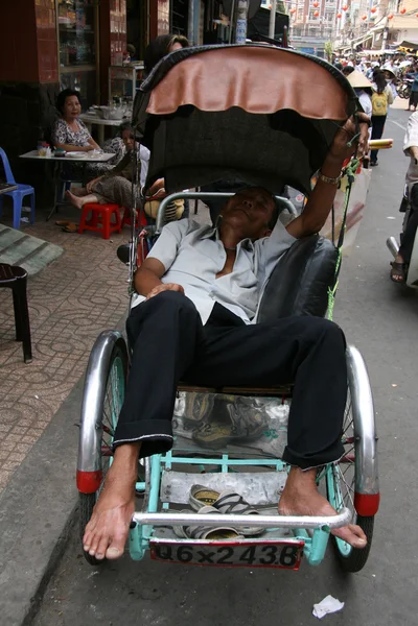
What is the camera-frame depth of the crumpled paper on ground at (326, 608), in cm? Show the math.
Edges: (312, 615), (343, 602)
Real size across the line of sight ≈ 12.8 cm
Size in pixels = sqrt((343 - 312)^2 + (615 - 602)^2) = 34 px
Focal length ≈ 590 px
Distance = focal length * real size / size in pixels = 590 * 12.8 / 34 = 222.1 cm
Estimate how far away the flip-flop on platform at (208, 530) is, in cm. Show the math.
Edges: (173, 531), (236, 530)
Real size across the line of sight ≈ 20.7 cm
Size in pixels = sqrt((236 - 173)^2 + (531 - 530)^2) = 63 px
Distance = focal length * real size / size in pixels = 590 * 20.7 / 63 = 193.9 cm
